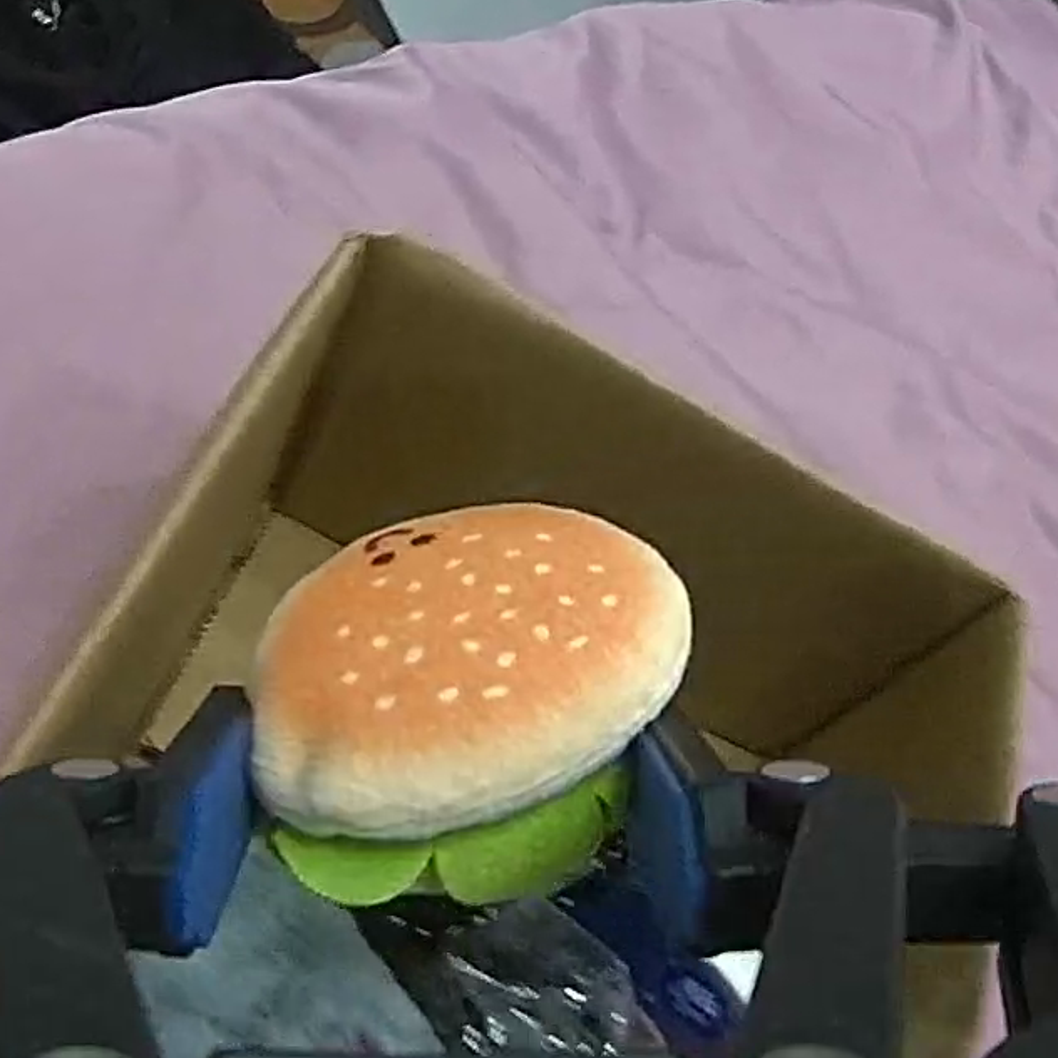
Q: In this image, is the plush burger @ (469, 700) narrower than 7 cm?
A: Yep
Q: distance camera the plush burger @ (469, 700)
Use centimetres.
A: Approximately 12.3 cm
